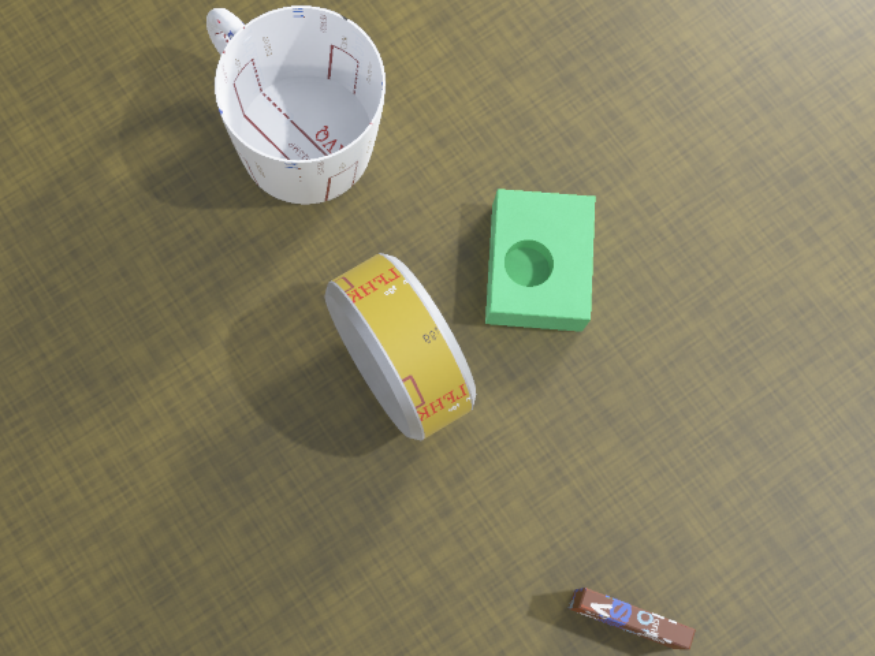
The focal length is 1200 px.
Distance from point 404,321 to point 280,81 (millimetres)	180 mm
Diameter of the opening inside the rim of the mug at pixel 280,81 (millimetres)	78 mm
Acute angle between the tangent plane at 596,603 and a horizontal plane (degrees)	0°
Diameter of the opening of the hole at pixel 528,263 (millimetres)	24 mm
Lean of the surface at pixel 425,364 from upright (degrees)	63°
